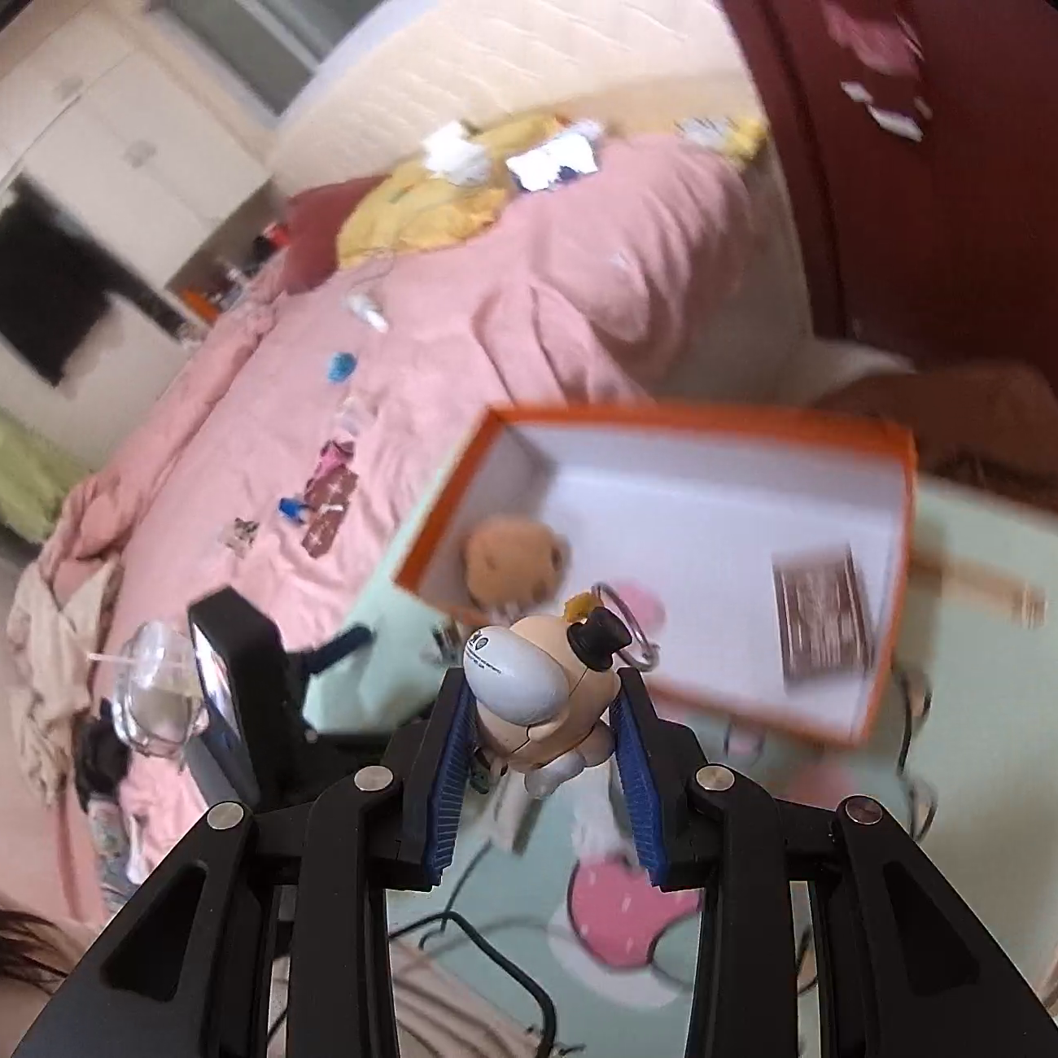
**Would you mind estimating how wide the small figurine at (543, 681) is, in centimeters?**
3.2cm.

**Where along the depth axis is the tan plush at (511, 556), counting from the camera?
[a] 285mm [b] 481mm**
[a]

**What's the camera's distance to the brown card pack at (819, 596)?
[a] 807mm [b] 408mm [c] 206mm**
[c]

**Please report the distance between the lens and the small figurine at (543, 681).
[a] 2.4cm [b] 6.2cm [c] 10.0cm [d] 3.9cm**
[c]

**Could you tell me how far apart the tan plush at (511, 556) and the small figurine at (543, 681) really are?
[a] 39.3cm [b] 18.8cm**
[b]

